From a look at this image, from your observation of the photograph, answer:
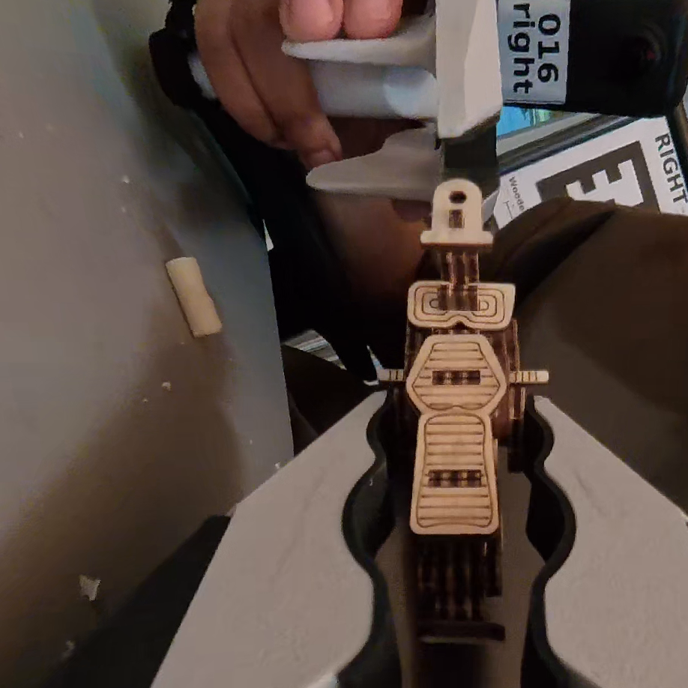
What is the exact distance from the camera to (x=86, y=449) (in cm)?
14.1

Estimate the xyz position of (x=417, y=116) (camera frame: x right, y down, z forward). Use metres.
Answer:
(0.031, -0.078, 0.233)

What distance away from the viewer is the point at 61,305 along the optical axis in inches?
6.14

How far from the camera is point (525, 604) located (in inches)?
8.02

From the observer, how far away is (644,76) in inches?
9.78

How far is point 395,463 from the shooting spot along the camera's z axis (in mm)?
125

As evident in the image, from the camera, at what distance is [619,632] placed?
0.210 ft

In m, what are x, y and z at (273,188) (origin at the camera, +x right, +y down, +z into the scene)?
(-0.029, -0.076, 0.349)

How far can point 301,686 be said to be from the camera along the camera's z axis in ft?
0.212

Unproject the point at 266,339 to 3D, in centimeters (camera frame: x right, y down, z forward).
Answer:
(-3.1, 0.2, 30.2)

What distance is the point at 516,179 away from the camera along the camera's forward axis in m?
0.813

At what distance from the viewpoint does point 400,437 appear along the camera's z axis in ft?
0.406
